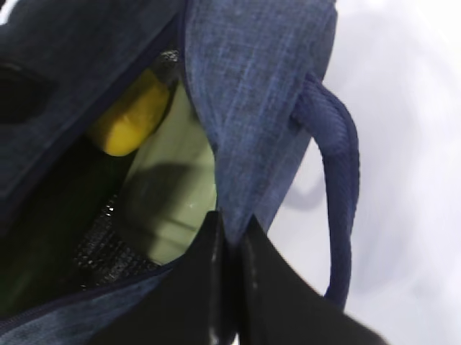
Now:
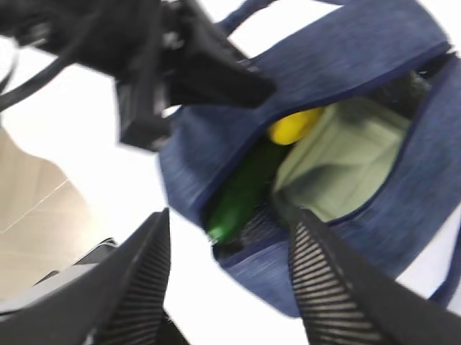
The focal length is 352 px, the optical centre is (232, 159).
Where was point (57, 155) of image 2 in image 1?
out of view
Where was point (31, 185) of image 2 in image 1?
out of view
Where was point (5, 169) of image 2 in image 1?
out of view
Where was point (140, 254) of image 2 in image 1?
on the gripper
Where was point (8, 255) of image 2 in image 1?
out of view
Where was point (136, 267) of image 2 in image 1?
on the gripper
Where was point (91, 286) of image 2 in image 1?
on the gripper
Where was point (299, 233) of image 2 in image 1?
on the gripper
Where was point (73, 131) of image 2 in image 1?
out of view
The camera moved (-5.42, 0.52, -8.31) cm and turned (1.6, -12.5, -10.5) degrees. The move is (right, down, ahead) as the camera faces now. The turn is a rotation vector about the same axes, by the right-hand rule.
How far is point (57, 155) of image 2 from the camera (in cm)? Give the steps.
In image 1: out of view, so can't triangulate
Depth by eye ~ 43.6 cm
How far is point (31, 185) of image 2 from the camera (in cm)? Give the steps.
In image 1: out of view, so can't triangulate
Depth by eye ~ 123.0 cm
